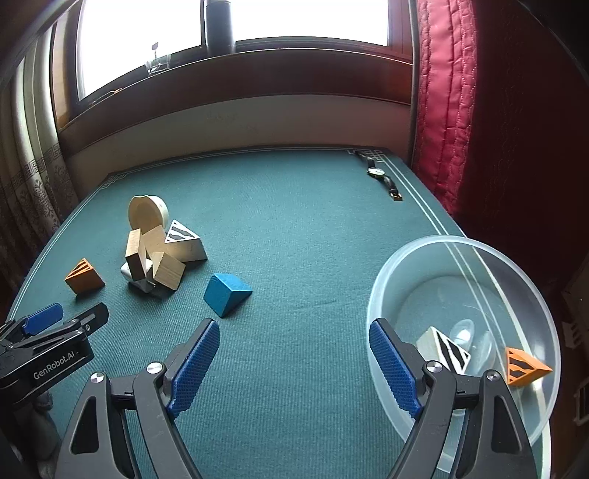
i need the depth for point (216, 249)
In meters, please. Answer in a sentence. From the lens, point (216, 249) is about 0.24 m away.
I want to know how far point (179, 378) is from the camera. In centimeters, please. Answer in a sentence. The camera sees point (179, 378) at a depth of 7 cm.
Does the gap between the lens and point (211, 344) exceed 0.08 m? yes
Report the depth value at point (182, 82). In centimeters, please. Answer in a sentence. The distance from the camera to point (182, 82) is 35 cm.
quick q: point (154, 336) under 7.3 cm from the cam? no
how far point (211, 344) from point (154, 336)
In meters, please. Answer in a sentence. The actual distance between point (211, 344) and point (154, 336) is close to 0.11 m.
